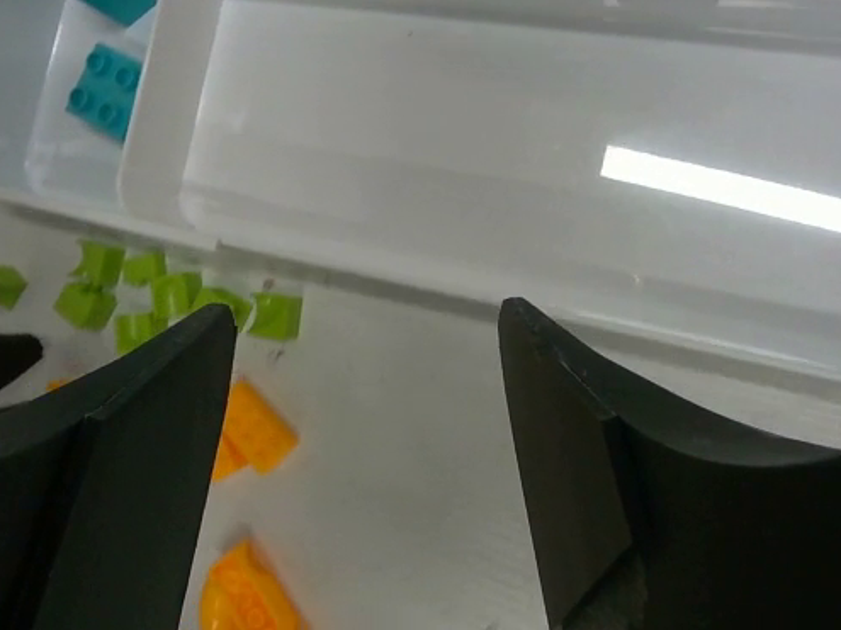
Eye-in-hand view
finger-to-orange lego at (x=255, y=428) gap (mm)	119
